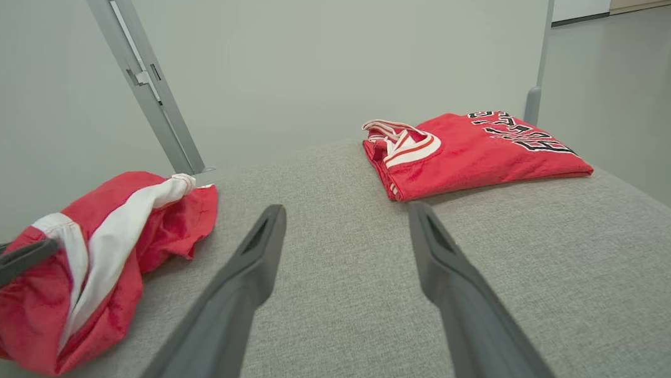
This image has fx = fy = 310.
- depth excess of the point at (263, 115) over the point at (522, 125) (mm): 367
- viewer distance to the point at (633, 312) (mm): 184
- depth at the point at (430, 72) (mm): 785
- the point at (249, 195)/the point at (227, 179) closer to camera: point at (249, 195)
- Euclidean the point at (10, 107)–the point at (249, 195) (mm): 685
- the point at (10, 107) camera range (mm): 632
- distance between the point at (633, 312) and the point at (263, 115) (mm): 724
